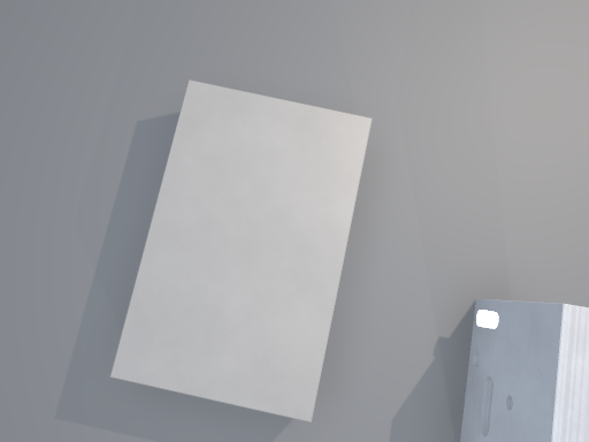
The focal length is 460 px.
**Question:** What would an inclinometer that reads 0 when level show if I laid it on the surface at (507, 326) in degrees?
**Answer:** 90 deg

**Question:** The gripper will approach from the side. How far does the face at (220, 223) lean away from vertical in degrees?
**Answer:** 90 deg

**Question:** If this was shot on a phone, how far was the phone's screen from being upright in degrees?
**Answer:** 82 deg

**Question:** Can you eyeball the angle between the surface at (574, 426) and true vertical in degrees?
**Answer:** 90 deg

